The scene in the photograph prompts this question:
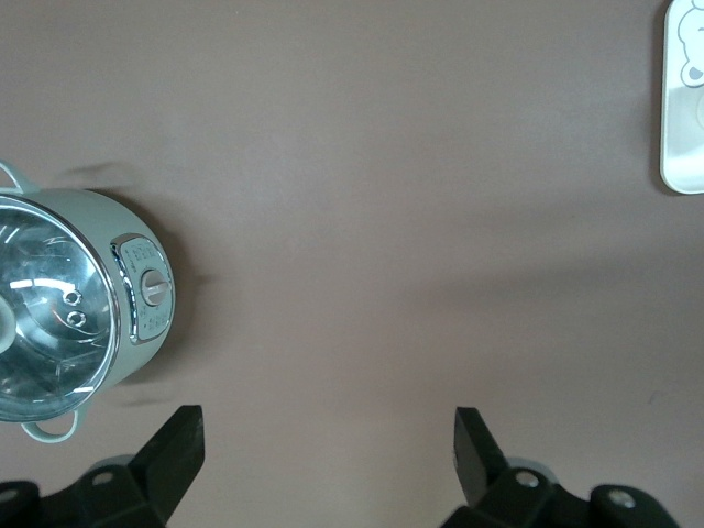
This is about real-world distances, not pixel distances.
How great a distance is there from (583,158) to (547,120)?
6.2cm

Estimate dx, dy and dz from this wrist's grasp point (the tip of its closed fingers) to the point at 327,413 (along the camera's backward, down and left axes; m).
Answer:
(-0.408, 0.132, 0.028)

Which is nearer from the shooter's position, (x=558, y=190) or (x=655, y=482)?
(x=558, y=190)

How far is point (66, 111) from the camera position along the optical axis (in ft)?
1.720

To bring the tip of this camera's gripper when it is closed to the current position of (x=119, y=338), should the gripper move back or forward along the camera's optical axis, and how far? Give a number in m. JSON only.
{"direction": "forward", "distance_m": 0.268}

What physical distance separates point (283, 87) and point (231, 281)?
24.6cm

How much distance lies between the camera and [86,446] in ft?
1.989

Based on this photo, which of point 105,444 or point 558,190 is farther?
point 105,444

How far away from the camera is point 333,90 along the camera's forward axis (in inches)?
19.69

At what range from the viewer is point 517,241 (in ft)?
1.694

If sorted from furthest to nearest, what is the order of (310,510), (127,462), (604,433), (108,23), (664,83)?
(310,510), (604,433), (108,23), (664,83), (127,462)

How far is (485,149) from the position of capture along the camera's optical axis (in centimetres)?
50.0

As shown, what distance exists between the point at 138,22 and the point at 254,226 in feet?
0.900

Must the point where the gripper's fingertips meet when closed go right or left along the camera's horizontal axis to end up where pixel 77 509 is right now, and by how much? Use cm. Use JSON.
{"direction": "left", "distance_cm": 5.4}

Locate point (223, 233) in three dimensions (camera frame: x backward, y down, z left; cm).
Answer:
(-53.8, -4.4, 16.6)

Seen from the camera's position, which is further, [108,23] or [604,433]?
[604,433]

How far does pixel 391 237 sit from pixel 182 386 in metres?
0.349

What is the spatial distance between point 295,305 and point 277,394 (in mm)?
127

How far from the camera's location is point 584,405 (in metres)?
0.546

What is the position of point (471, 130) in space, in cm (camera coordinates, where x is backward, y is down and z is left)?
(-49.8, -16.2, -13.6)

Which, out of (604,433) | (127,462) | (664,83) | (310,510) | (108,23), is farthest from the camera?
(310,510)

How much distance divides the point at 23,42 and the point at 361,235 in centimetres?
47.1

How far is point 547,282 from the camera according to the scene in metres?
0.522

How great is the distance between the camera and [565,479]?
1.854 ft

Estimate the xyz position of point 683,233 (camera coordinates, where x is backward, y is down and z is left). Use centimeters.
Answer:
(-50.2, -4.2, -39.0)

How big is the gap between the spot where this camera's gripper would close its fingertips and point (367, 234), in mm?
378

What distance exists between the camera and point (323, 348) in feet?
1.826
